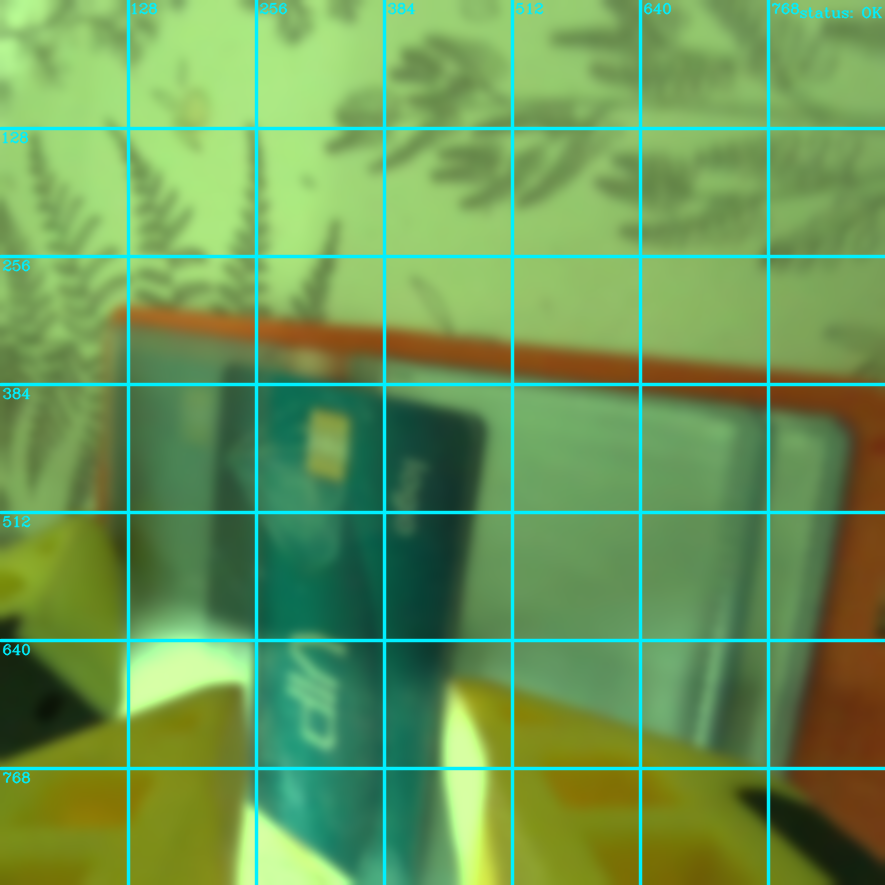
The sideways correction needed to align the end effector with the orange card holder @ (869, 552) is 65 millimetres to the right.
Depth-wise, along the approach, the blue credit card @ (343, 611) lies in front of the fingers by 32 millimetres.
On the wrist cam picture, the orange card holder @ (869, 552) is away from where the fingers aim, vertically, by 22 millimetres up.
